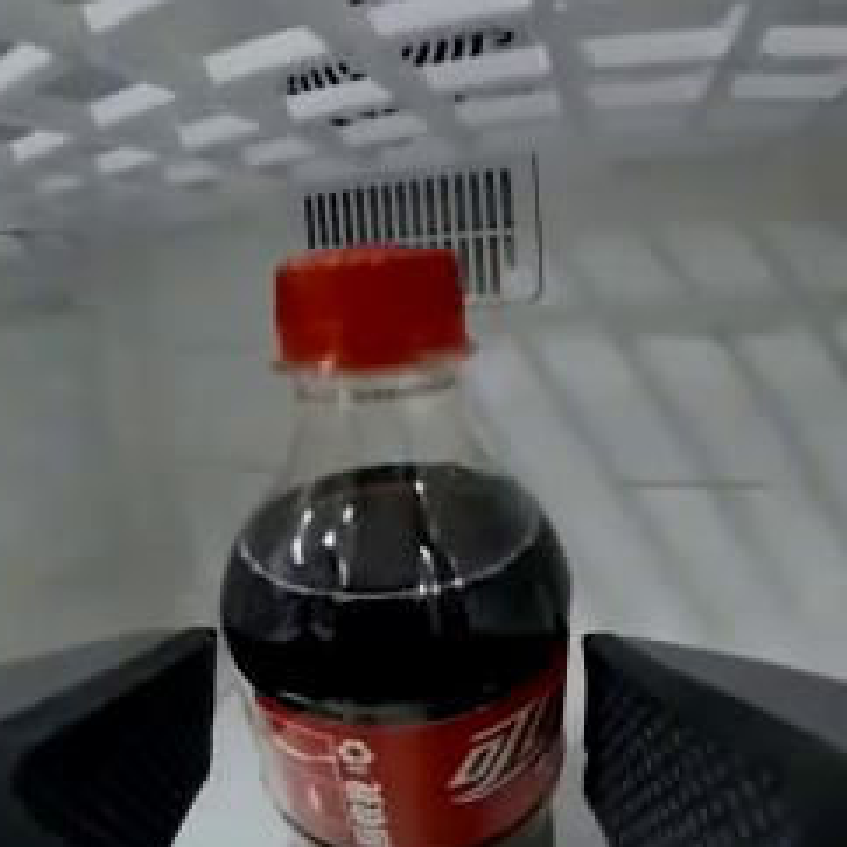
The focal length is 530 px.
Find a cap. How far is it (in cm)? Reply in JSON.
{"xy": [348, 306], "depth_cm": 7.2}
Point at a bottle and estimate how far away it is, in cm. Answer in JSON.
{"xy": [393, 600], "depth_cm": 6.4}
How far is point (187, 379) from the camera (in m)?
0.260
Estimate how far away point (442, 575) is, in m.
0.066
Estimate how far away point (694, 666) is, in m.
0.065
